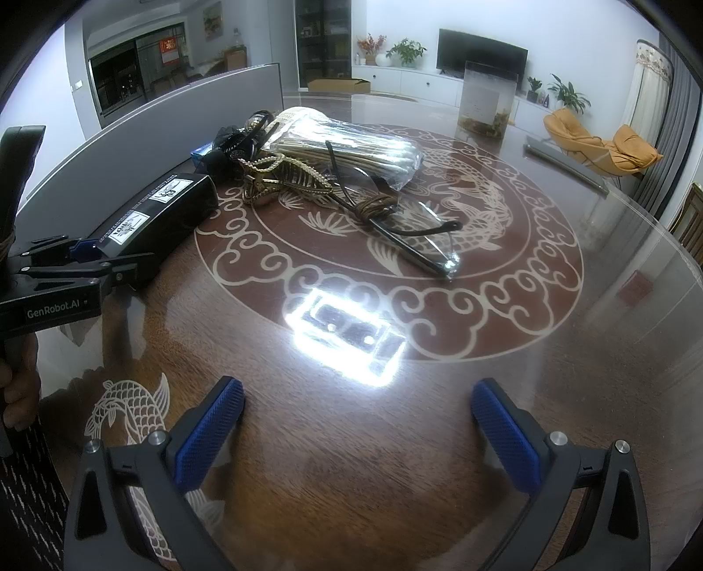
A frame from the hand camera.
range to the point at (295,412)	4.4 inches
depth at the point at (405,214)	7.7 inches
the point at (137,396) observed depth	4.3 inches
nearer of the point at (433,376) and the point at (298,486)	The point at (298,486)
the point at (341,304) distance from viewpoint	5.8 inches
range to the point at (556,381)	4.5 inches
